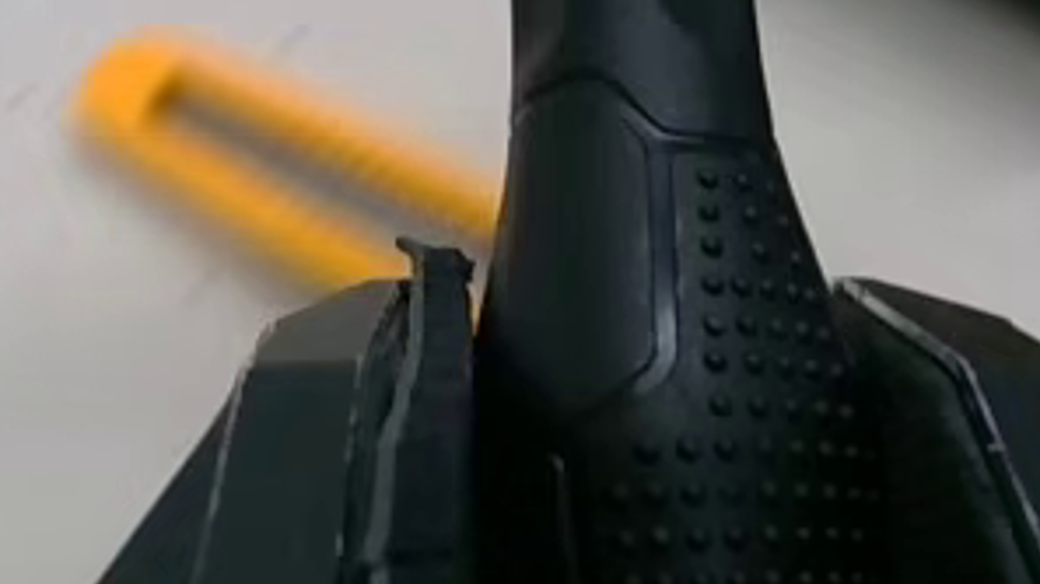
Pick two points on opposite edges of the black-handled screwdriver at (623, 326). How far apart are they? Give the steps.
Actual size ≈ 2.2 cm
Opposite edges: (480, 328), (837, 325)
Apparent size = √((837 - 480)² + (328 - 325)²) = 357 px
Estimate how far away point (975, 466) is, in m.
0.068
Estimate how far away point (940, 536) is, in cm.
7.0
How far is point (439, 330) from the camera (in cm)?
7.9
